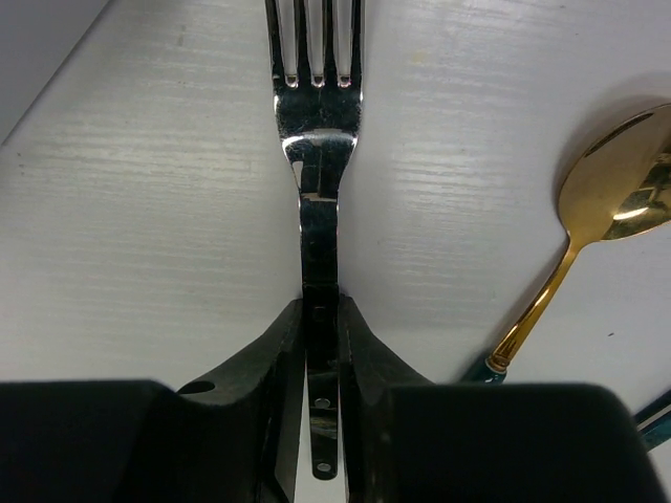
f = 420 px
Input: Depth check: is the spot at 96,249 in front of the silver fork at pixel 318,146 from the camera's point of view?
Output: No
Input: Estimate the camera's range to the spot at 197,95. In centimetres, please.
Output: 10.9 cm
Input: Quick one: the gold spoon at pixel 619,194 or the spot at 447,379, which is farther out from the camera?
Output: The spot at 447,379
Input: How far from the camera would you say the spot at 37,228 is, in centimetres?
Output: 12.8 cm
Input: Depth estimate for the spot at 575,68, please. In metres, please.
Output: 0.107 m
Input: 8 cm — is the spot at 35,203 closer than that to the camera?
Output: No
